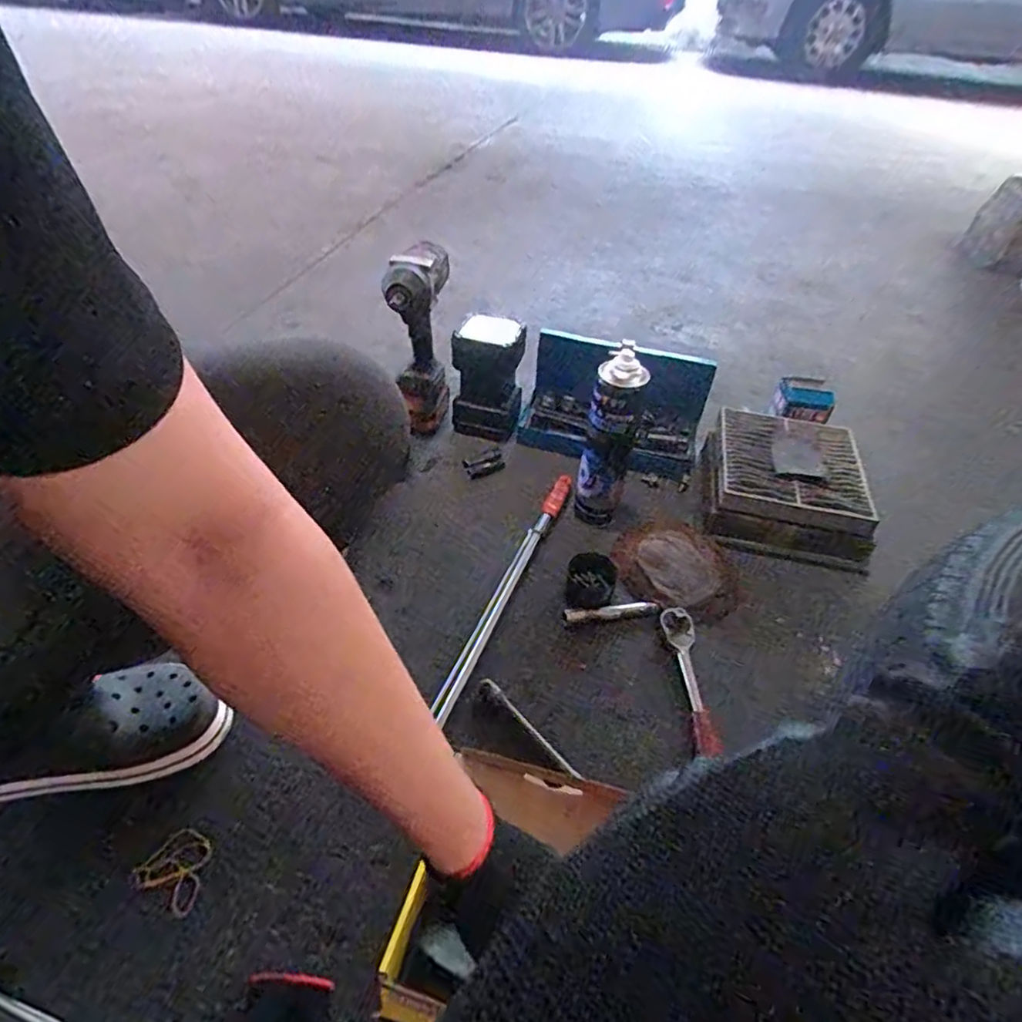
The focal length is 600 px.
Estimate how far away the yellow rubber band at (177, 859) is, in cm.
54.8
